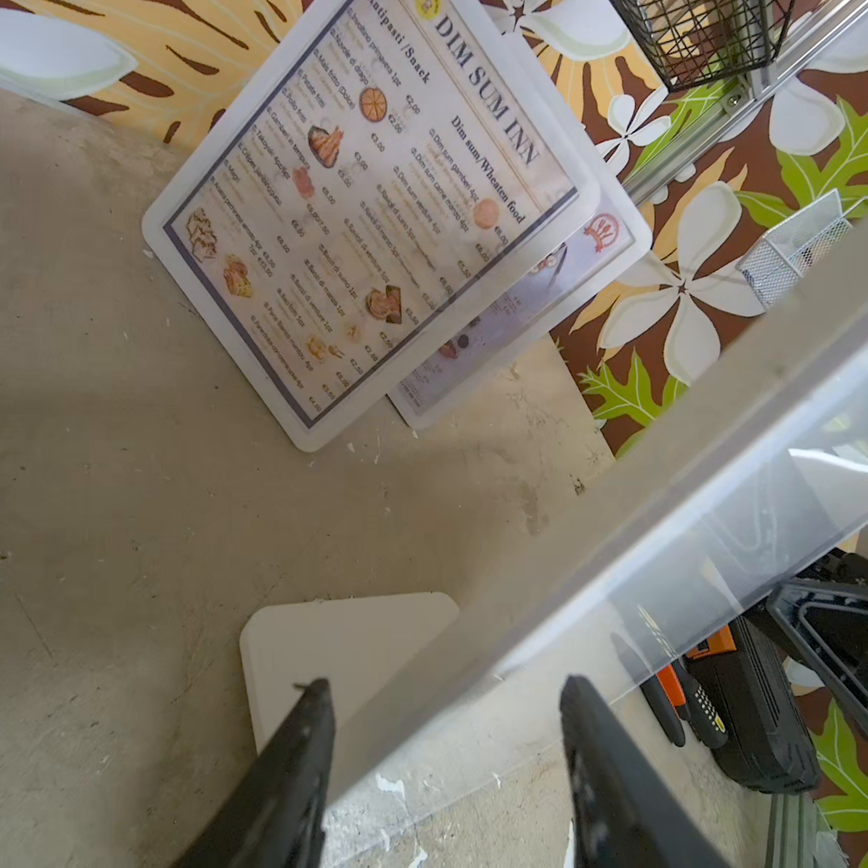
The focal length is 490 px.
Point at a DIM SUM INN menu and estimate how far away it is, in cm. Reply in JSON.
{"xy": [366, 218], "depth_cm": 26.5}
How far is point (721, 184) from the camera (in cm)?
68.4
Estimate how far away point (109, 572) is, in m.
0.205
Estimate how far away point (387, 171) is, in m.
0.257
